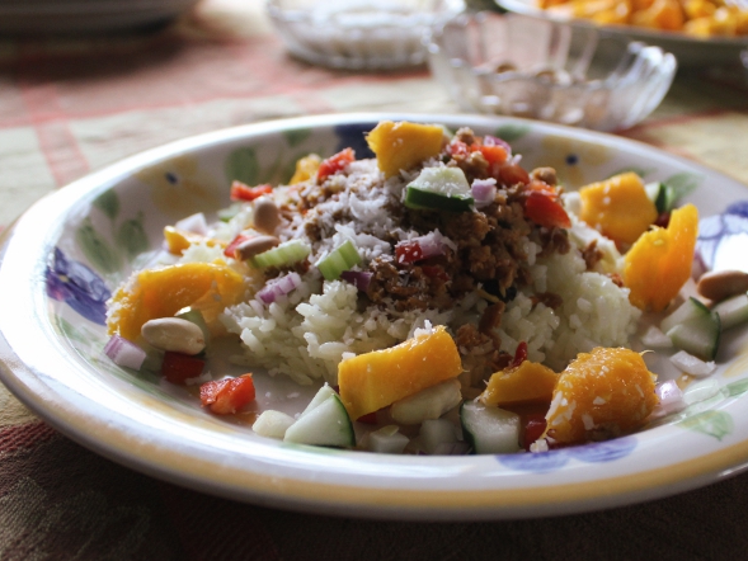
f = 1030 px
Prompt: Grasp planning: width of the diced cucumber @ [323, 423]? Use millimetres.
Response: My estimate is 17 millimeters.

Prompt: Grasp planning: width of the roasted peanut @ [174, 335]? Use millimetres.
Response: My estimate is 9 millimeters.

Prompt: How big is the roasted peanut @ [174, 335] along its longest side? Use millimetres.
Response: Maybe 18 millimeters.

